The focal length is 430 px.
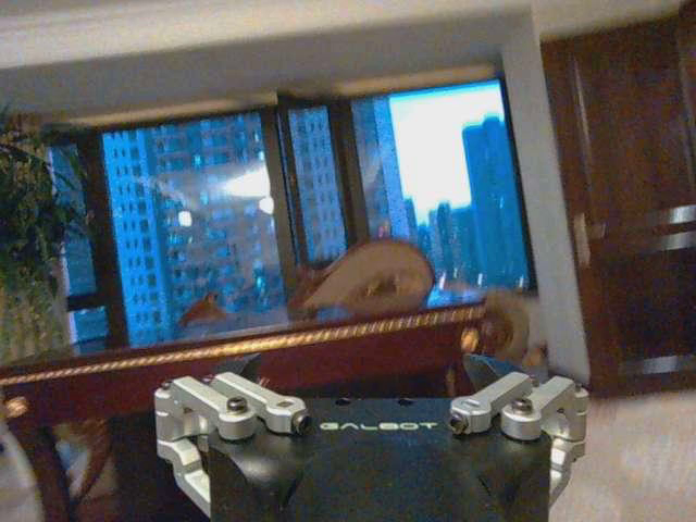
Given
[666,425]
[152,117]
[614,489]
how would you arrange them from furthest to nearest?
[152,117] > [666,425] > [614,489]

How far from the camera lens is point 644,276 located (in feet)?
7.110

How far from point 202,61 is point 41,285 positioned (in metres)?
1.559

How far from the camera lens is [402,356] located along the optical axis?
97.6cm

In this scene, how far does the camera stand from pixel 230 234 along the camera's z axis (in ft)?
10.763

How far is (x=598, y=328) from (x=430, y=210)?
1.515 metres

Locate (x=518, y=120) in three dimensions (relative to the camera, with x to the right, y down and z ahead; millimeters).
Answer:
(1095, -897, 2660)

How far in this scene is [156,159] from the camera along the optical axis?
10.604 feet

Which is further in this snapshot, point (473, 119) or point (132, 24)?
point (473, 119)

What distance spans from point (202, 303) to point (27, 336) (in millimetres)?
925

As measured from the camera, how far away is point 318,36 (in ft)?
7.636

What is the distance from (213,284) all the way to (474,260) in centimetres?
204.9

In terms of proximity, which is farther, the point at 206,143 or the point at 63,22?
the point at 206,143

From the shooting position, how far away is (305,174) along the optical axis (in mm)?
3242

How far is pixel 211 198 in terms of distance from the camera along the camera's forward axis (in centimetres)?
326.9

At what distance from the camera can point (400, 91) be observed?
3324 mm

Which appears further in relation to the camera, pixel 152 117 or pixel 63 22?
pixel 152 117

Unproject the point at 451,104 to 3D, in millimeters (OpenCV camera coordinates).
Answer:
(856, -1253, 3361)

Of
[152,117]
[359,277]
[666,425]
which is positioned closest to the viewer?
[666,425]

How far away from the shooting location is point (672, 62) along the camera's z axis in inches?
83.16

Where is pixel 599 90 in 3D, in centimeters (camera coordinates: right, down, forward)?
(132.1, -88.9, 217.8)

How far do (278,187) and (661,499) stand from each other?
2815mm

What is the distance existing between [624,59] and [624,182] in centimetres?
62.4
